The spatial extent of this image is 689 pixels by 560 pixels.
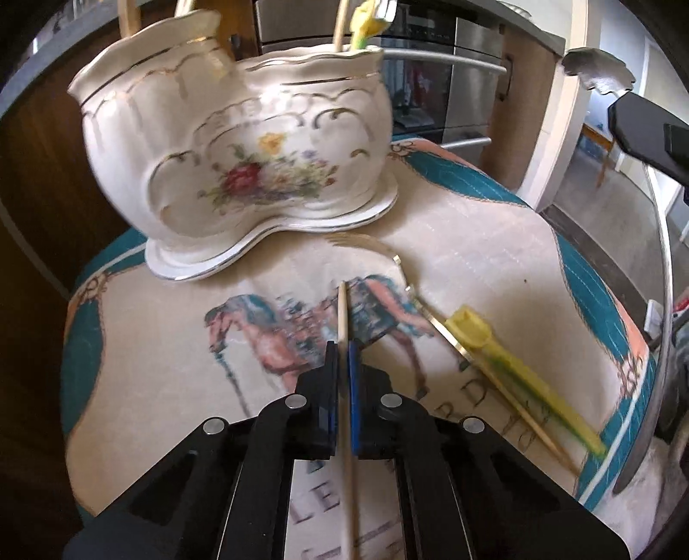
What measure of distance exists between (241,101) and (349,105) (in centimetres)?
4.8

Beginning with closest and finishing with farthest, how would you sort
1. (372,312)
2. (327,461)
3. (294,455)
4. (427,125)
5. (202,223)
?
(294,455)
(327,461)
(202,223)
(372,312)
(427,125)

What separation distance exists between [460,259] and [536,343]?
0.073 m

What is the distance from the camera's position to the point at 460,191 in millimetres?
203

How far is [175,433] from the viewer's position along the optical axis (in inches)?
3.94

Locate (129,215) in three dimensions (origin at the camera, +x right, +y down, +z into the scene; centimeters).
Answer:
(-10.6, -3.4, 9.5)

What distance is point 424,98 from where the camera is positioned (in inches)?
16.69

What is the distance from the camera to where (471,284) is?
14.7 cm

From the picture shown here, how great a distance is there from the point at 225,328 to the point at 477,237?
0.576 ft

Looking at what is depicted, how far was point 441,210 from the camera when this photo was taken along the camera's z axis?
0.188m

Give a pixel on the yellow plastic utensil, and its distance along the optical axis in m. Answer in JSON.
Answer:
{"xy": [513, 366], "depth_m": 0.113}

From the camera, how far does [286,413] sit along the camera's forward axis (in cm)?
7.4

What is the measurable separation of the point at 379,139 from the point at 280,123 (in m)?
0.051

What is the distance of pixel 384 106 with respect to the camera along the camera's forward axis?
0.370 ft

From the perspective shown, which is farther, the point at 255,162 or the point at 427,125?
the point at 427,125

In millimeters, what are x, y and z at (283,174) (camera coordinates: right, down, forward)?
(-29, -53, 117)

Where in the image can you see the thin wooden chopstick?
(347,414)

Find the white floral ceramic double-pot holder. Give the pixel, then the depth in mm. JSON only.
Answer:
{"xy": [241, 164], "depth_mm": 107}

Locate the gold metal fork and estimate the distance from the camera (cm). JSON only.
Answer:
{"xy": [450, 338], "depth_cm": 12.9}

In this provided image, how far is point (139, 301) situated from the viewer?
5.74 inches

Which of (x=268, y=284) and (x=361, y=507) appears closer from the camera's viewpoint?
(x=361, y=507)
